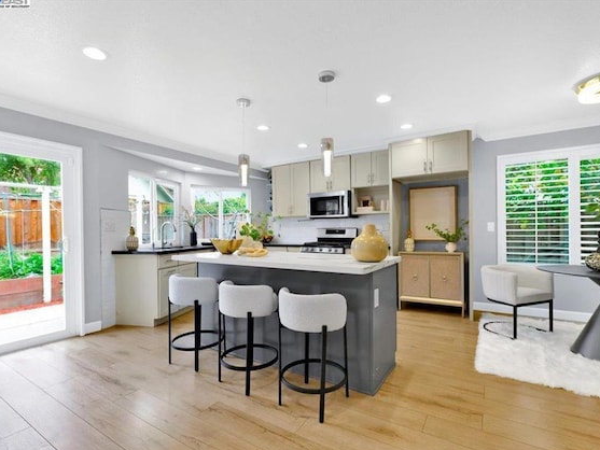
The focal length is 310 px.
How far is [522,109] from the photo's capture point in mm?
3245

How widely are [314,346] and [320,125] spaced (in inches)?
101

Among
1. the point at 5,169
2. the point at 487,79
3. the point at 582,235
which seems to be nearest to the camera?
the point at 487,79

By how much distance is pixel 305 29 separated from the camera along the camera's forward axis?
1.93m

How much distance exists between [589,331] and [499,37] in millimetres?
2608

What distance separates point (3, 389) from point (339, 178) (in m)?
4.40

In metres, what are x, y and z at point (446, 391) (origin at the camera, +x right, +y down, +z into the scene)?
(1.06, 1.20, 2.17)

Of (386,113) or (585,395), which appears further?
(386,113)

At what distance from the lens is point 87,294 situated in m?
3.55

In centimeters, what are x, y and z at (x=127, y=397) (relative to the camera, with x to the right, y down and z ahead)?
(-121, 122, 217)

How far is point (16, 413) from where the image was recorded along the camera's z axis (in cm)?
201

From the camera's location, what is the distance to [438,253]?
409 cm

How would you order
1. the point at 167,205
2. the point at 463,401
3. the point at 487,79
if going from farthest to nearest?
the point at 167,205 > the point at 487,79 > the point at 463,401

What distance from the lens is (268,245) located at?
5597 millimetres

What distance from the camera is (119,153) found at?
4.00 metres

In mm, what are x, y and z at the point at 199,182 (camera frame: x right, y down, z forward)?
(-1844, -786, 5691)

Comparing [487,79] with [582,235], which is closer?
[487,79]

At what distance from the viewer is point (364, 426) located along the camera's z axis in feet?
5.93

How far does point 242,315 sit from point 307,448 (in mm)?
912

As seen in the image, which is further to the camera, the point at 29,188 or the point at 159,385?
the point at 29,188

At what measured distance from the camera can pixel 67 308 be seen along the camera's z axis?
345 centimetres

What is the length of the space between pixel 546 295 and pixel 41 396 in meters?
4.59

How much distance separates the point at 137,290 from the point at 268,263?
7.86 feet
